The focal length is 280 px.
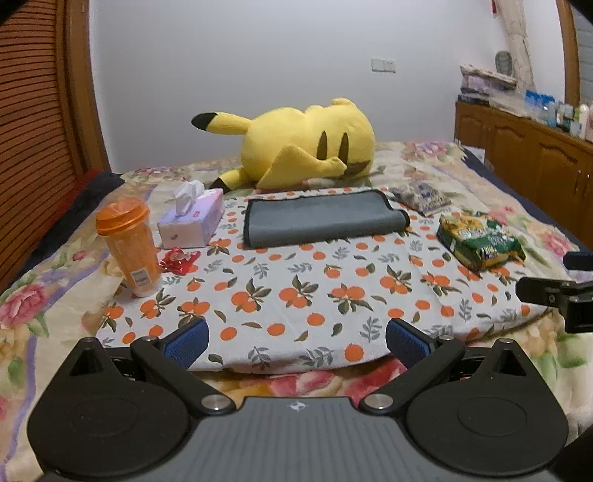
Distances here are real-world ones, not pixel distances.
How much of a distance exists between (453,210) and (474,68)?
1.653m

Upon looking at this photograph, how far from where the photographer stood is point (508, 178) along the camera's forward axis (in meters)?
1.262

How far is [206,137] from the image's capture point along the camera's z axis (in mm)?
1649

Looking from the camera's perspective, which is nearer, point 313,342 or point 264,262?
point 313,342

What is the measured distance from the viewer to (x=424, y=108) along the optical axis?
1.631 metres

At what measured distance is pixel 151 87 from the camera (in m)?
1.382

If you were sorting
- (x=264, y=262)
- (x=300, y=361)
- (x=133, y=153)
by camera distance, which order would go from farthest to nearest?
1. (x=133, y=153)
2. (x=264, y=262)
3. (x=300, y=361)

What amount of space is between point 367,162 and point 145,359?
77.7cm

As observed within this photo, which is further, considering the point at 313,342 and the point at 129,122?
the point at 129,122

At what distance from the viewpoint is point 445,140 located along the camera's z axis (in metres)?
1.772

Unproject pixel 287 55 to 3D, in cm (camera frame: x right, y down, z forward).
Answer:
(-7.2, -126.7, 139.8)

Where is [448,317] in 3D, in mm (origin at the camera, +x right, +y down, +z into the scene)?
(187, 76, 304)

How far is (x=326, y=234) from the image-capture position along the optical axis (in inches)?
18.87

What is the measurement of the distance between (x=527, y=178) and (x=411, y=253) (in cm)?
133.4

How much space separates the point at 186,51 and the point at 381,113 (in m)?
1.377

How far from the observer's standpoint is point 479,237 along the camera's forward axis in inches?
15.53

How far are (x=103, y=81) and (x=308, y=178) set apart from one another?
1.827m

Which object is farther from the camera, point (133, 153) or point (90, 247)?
point (133, 153)

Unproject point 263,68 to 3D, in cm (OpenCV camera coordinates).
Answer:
(-22.4, -118.9, 143.3)

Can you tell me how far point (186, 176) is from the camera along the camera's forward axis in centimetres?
92.3

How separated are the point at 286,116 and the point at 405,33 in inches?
58.92

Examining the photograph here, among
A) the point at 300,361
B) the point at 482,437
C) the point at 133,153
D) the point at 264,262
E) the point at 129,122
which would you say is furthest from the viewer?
the point at 133,153

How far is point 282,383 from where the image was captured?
0.266 metres
